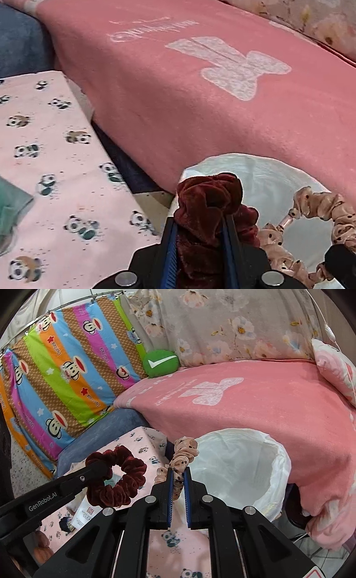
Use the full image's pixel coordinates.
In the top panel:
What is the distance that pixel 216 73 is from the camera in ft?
1.684

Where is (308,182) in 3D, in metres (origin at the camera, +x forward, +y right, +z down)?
(0.383, 0.190, 0.055)

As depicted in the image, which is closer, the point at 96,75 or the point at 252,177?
the point at 252,177

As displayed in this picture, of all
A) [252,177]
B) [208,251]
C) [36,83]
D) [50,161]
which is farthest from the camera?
[36,83]

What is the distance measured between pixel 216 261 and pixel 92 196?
238 mm

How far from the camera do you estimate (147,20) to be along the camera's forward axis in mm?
670

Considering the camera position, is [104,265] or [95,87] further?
[95,87]

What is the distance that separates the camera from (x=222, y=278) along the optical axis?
0.343 ft

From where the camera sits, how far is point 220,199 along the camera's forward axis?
11.7 centimetres

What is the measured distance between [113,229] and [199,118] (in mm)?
257

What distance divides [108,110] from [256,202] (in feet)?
1.242

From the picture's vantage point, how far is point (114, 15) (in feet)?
2.145

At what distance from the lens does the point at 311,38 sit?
3.030 ft

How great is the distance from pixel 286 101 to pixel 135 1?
1.842 feet

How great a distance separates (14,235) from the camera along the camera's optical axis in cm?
25.1

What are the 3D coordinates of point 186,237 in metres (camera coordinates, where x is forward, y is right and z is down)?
(0.111, 0.003, 0.038)

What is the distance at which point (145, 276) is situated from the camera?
0.082m

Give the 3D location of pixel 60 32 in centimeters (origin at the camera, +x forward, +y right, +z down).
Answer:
(64.3, -30.1, -28.4)

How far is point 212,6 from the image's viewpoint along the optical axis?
36.79 inches

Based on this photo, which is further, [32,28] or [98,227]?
[32,28]

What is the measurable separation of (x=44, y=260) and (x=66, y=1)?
0.701 m

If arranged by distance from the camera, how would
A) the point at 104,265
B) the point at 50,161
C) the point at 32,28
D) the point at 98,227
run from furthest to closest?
the point at 32,28 → the point at 50,161 → the point at 98,227 → the point at 104,265
